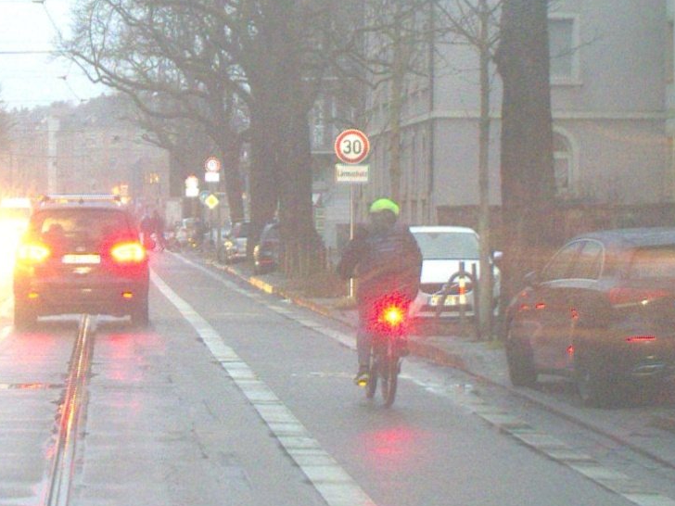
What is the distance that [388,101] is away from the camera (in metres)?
56.1

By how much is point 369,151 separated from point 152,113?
3.87m

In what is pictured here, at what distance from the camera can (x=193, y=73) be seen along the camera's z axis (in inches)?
2201

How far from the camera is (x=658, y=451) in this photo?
2198 centimetres

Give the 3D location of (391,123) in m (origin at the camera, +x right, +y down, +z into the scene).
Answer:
(0.96, -2.27, 56.08)

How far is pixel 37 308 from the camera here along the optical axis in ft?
138

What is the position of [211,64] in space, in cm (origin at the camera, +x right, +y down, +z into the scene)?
(-221, -330, 5594)

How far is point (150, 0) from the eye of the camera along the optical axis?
55.8 meters

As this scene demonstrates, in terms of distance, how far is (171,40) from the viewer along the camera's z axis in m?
55.9

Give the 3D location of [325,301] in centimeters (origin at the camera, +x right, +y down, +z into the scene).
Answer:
(-20, 86, 5609)

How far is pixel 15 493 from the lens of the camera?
684 inches

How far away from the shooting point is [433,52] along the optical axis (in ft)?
173

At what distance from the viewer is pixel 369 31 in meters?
55.9
